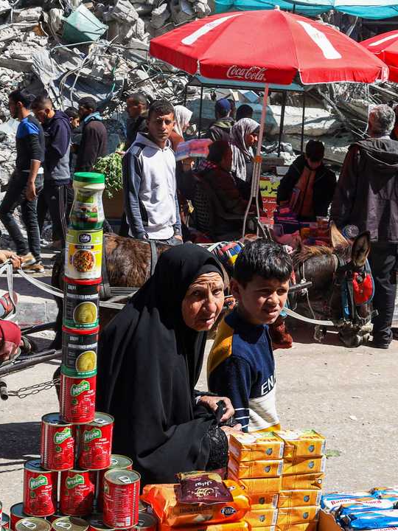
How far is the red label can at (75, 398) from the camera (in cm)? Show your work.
Edges: (77, 377), (77, 424)
True span ≈ 16.6 cm
Apparent span = 424 − 377 = 47 px
Focal length ≈ 940 px
Distance = focal length × true span / apparent span = 940 × 16.6 / 47 = 332.0 cm
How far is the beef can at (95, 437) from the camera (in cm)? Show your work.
Edges: (96, 412), (91, 470)
True span ≈ 20.7 cm
Apparent span = √((96 − 91)² + (470 − 412)²) = 58 px
Distance = focal length × true span / apparent span = 940 × 20.7 / 58 = 335.5 cm
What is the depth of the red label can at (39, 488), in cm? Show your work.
Edges: (38, 459), (37, 517)
True span ≈ 20.2 cm
Apparent span = √((38 − 37)² + (517 − 459)²) = 58 px
Distance = focal length × true span / apparent span = 940 × 20.2 / 58 = 327.4 cm
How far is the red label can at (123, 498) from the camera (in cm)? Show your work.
Edges: (122, 468), (119, 529)
True span ≈ 20.5 cm
Apparent span = √((122 − 119)² + (529 − 468)²) = 61 px
Distance = focal length × true span / apparent span = 940 × 20.5 / 61 = 315.9 cm
